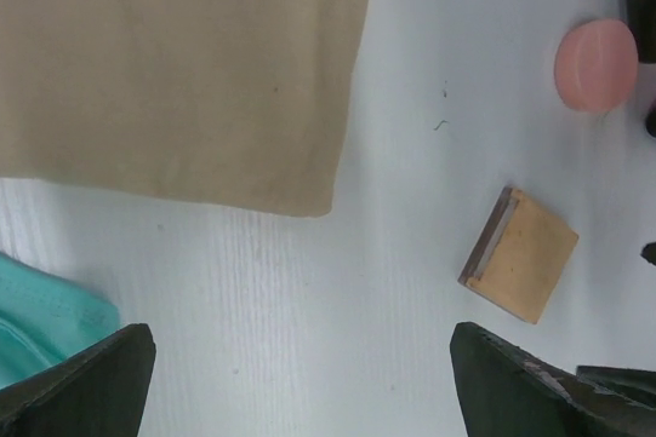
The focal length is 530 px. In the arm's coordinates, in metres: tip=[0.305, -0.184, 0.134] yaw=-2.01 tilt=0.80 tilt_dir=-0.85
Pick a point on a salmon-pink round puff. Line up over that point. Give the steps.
Salmon-pink round puff: pixel (595, 63)
Spot straight below the gripper: (207, 268)
Offset right in the image ~ 0.236 m
Offset up in the image ~ 0.114 m
Image right, in the arm's axes = (cos(yaw), sin(yaw)) = (cos(-2.01), sin(-2.01)) = (-0.425, -0.905)
Image up, in the arm's axes = (-sin(yaw), cos(yaw)) = (0.905, -0.425)
Move = offset right * image right + offset up * image up = 0.236 * (-0.425, -0.905) + 0.114 * (0.905, -0.425) = (0.003, -0.262) m
Goal = tip + move = (0.305, -0.184) + (0.003, -0.262) = (0.308, -0.446) m
Length of the move = sqrt(0.003**2 + (-0.262)**2) = 0.262 m
Lined up already (within 0.02 m)? 0.262 >= 0.02, so no
